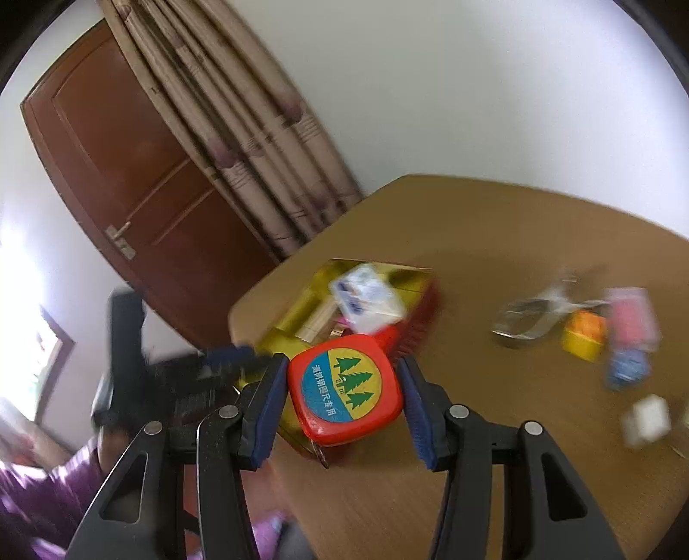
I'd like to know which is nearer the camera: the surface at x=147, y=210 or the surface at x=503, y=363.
The nearer one is the surface at x=503, y=363.
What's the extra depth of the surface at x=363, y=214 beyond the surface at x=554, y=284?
37.6 centimeters more distance.
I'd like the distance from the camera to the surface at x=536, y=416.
About 17.9 centimeters.
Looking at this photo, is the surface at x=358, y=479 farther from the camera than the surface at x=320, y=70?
no
